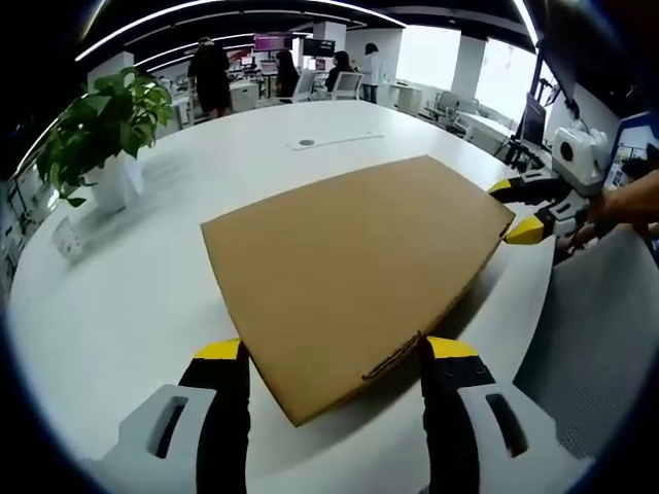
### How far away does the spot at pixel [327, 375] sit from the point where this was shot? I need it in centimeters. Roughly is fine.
approx. 9cm

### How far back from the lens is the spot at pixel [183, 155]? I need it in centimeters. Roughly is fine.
approx. 47cm

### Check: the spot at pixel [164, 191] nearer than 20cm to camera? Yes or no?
no

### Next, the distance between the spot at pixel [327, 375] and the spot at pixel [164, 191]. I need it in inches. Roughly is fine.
approx. 19in

